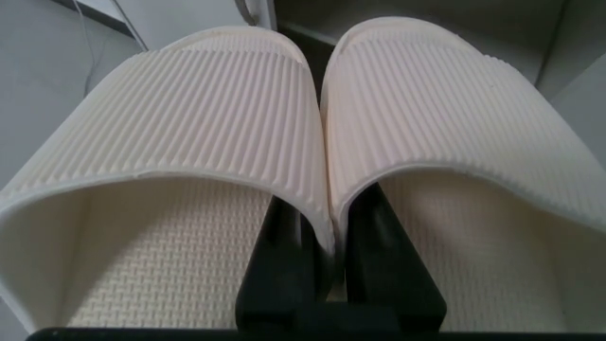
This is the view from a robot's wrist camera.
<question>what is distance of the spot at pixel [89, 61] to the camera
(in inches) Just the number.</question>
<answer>52.8</answer>
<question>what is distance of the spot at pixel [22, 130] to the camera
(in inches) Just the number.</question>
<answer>47.6</answer>
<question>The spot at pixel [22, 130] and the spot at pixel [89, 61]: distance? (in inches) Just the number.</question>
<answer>15.2</answer>
